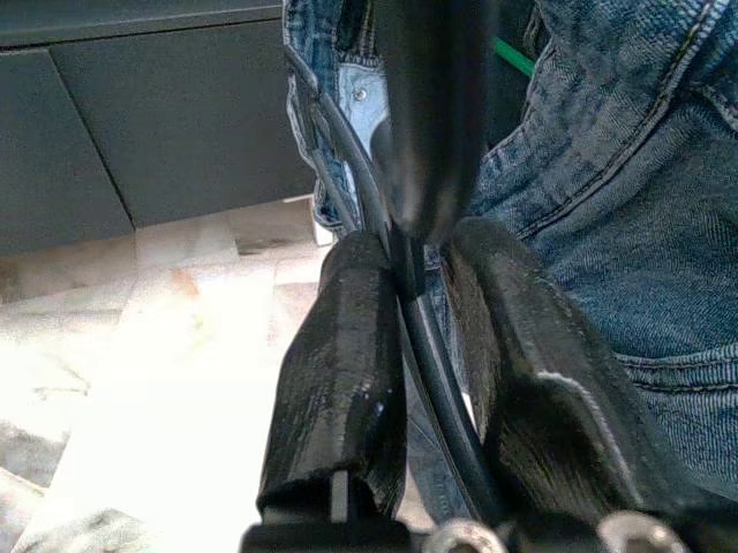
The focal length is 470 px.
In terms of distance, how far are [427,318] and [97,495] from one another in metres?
0.843

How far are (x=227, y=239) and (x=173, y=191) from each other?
0.948 ft

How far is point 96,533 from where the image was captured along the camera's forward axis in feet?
2.244

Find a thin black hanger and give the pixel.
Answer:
(429,334)

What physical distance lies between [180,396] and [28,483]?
0.248 meters

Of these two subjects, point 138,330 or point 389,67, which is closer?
point 389,67

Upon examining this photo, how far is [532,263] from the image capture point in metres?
0.071

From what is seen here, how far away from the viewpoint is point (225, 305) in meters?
0.973

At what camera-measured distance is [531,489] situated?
6.2 cm

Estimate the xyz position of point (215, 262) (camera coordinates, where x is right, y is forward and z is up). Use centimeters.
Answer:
(-33.9, 105.5, 0.3)

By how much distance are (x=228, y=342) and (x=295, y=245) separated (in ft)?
0.951

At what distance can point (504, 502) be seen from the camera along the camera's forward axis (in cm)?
6.6

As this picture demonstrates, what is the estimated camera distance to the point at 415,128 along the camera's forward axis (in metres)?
0.068

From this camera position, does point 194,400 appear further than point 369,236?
Yes

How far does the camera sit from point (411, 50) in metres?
0.060

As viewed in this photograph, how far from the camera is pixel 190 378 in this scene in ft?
2.818

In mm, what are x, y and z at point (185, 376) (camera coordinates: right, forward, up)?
(-334, 862, -211)
